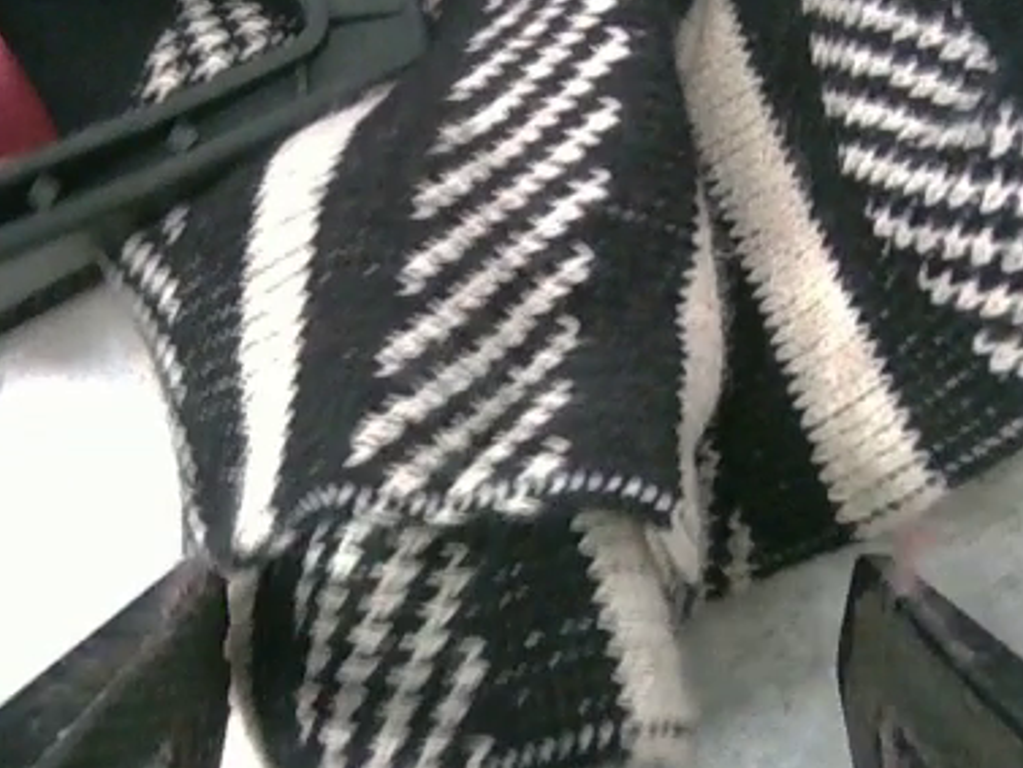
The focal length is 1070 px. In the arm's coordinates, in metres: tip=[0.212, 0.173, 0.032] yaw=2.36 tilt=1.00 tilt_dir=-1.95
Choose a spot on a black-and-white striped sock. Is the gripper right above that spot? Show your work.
Black-and-white striped sock: at (720, 120)
Spot straight below the gripper: (535, 617)
Error right in the image ≈ 0.018 m
Error up in the image ≈ 0.052 m
Image right, in the arm's axes = (cos(yaw), sin(yaw)) = (cos(2.36), sin(2.36)) = (-0.710, 0.704)
Image up, in the arm's axes = (-sin(yaw), cos(yaw)) = (-0.704, -0.710)
Move = error right × image right + error up × image up = 0.018 × (-0.710, 0.704) + 0.052 × (-0.704, -0.710) = (-0.049, -0.024) m
New position = tip + move = (0.212, 0.173) + (-0.049, -0.024) = (0.163, 0.149) m
Distance to move = √((-0.049)² + (-0.024)²) = 0.055 m
Lined up (within 0.02 m)? 0.055 ≥ 0.02, so no
